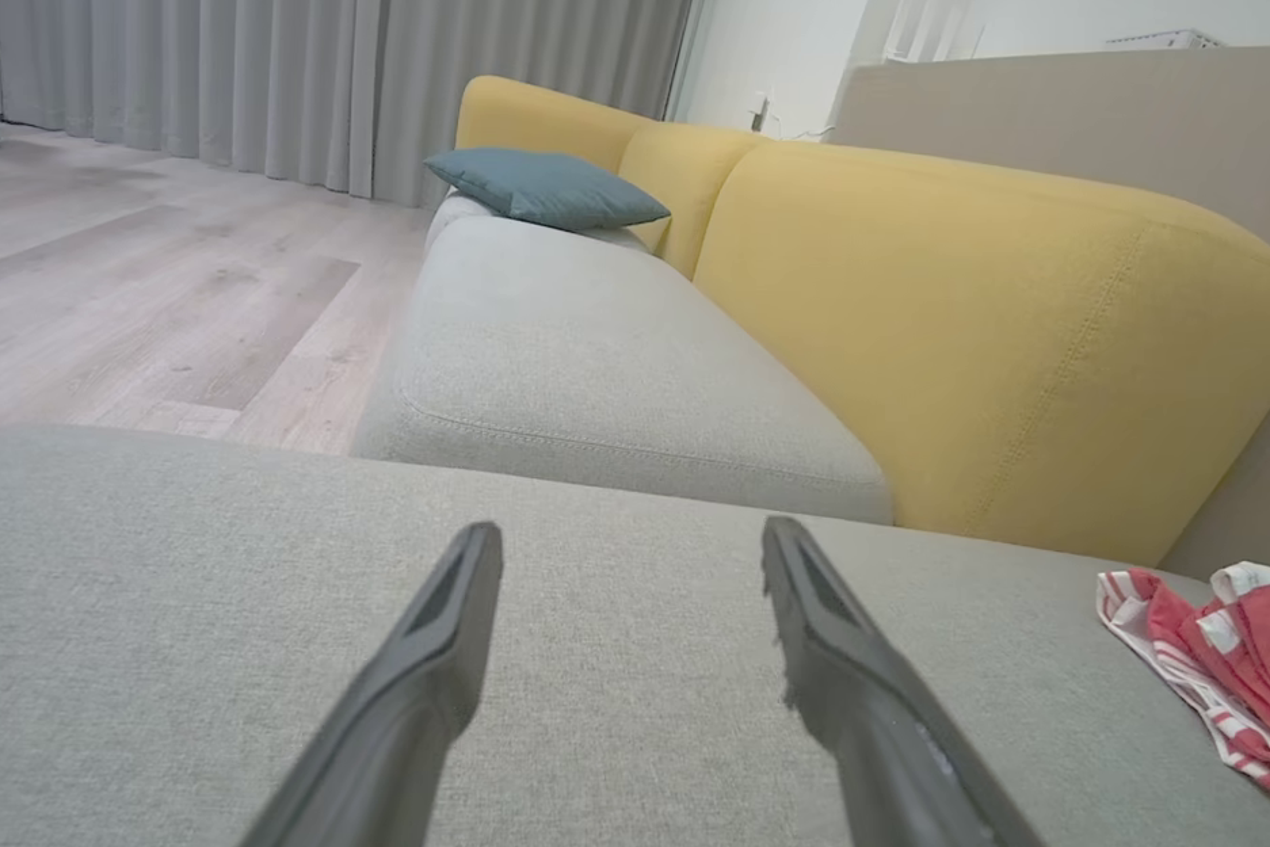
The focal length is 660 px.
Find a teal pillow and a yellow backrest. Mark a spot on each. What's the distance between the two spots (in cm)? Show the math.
Teal pillow: at (540, 187), depth ≈ 156.4 cm
Yellow backrest: at (1034, 323), depth ≈ 63.5 cm
Offset across the image ≈ 81.4 cm
Depth offset = 156.4 - 63.5 = 92.9 cm
Distance = √(offset across the image² + depth offset²) = √(81.4² + 92.9²) = 123.5 cm
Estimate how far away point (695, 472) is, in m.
0.638
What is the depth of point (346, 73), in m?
3.057
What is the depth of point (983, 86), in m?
1.196
